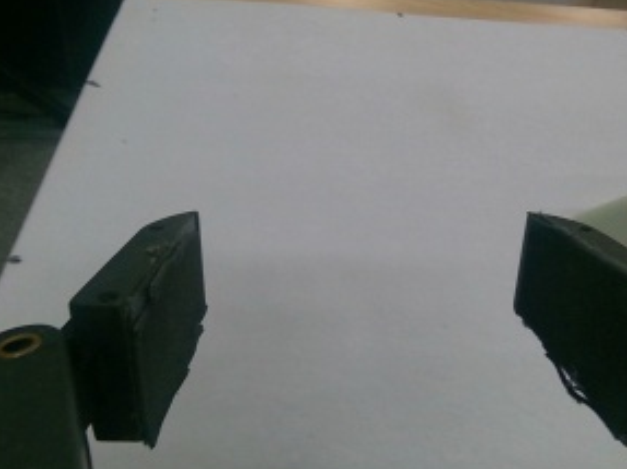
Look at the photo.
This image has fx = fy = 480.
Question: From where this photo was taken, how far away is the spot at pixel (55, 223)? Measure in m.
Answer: Approximately 0.181 meters.

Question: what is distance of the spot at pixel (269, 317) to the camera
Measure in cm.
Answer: Around 16.5 centimeters.

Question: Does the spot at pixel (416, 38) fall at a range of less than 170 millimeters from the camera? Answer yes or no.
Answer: No.

